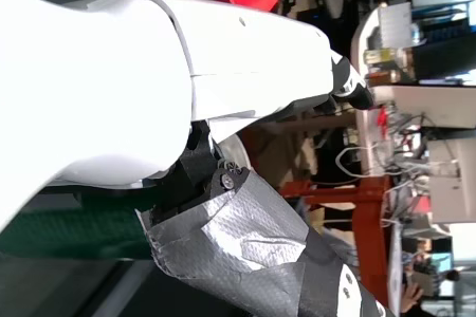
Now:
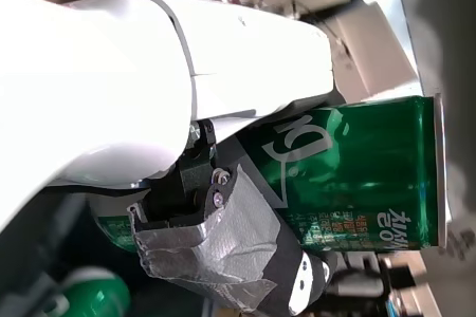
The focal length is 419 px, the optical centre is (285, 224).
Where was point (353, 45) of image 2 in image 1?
[466, 170]
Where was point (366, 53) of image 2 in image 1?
out of view
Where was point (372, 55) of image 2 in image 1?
out of view
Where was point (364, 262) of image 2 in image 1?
out of view
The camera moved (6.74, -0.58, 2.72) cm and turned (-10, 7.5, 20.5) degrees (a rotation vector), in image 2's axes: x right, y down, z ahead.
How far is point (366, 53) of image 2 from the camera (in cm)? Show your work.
Same point in image 1: out of view, so can't triangulate
Depth by eye ≈ 161.9 cm
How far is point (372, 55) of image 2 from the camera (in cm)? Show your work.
Same point in image 1: out of view, so can't triangulate
Depth by eye ≈ 160.1 cm
